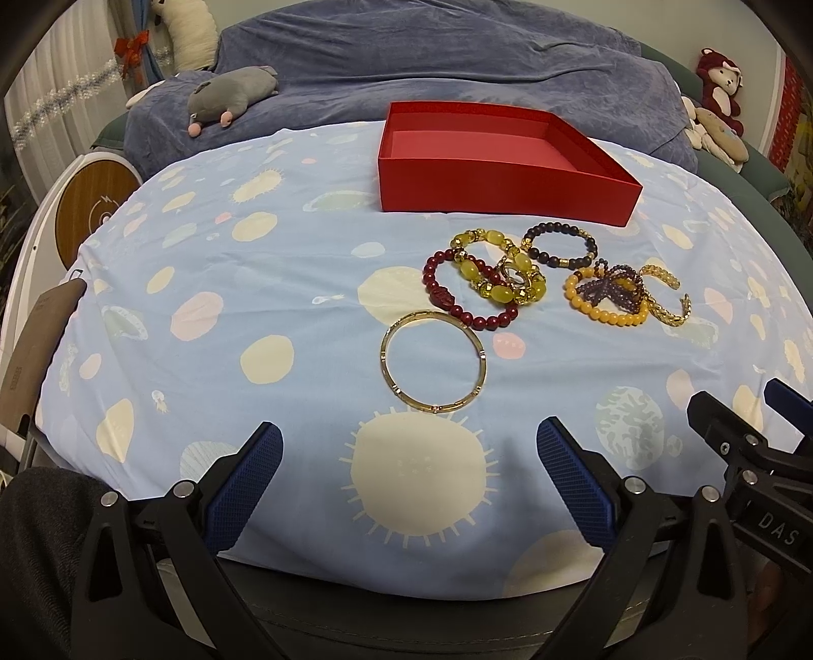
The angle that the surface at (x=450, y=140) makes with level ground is 1 deg.
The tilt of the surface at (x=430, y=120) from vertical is 4 deg.
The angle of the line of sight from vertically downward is 37 deg.
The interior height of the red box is 1.8 inches.
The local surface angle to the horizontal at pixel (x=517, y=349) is 0 deg.
